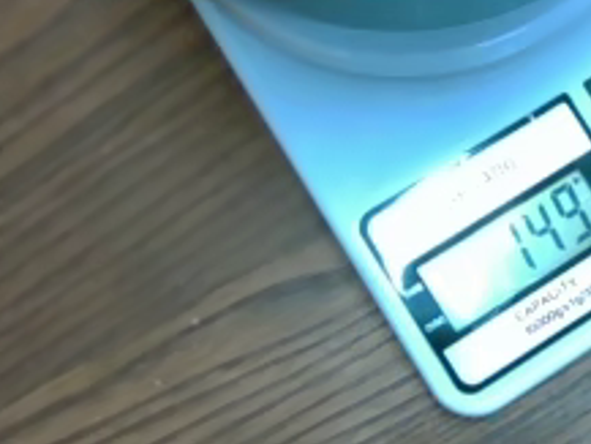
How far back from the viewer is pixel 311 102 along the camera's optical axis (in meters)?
0.25

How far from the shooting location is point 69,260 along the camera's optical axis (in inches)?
10.93

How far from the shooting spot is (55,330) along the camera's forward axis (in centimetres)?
27.4

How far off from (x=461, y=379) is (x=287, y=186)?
7.9 cm

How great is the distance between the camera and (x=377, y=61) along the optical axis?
0.23 m

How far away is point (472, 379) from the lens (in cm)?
22.8

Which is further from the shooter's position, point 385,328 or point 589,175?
point 385,328

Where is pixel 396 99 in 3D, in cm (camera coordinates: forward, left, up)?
(24.5, -2.8, 3.4)

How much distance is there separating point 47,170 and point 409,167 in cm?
11.0

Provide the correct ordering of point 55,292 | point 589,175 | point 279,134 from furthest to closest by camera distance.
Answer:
point 55,292, point 279,134, point 589,175

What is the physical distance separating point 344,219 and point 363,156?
0.71 inches

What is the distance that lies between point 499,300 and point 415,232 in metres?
0.03

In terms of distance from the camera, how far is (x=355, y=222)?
0.795 ft

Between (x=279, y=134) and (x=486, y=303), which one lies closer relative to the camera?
(x=486, y=303)

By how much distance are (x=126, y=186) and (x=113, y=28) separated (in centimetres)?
5.1

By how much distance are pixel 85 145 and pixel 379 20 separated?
0.12 m

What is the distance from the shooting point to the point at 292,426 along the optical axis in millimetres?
252

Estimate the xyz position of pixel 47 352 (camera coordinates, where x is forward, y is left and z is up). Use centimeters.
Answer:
(27.3, 6.6, -3.7)

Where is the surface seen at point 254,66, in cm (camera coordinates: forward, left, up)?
(25.6, 1.0, 4.3)

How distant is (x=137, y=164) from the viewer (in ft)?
0.92

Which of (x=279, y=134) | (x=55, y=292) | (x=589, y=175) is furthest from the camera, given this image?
(x=55, y=292)

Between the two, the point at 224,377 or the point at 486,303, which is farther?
the point at 224,377

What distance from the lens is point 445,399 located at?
22.9cm
